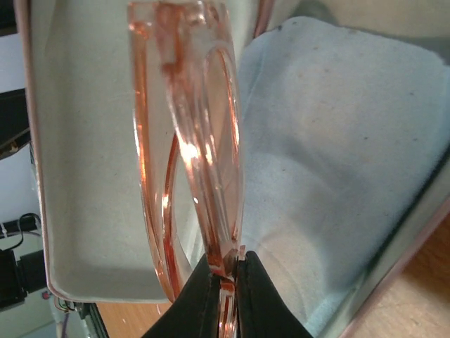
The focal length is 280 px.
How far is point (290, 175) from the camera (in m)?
0.106
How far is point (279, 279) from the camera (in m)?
0.120
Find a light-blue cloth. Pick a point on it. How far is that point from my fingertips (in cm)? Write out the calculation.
Where the fingertips would meet: at (229, 261), depth ~ 9.6 cm
Light-blue cloth: at (338, 155), depth ~ 9.1 cm
Forward = object depth - fingertip depth = 9.1 - 9.6 = -0.5 cm
Right of the fingertips ~ 3.6 cm
Down from the fingertips ~ -3.6 cm
Straight-line distance = sqrt(forward**2 + right**2 + down**2) = sqrt((-0.5)**2 + 3.6**2 + (-3.6)**2) = 5.1 cm
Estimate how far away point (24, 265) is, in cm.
42.7
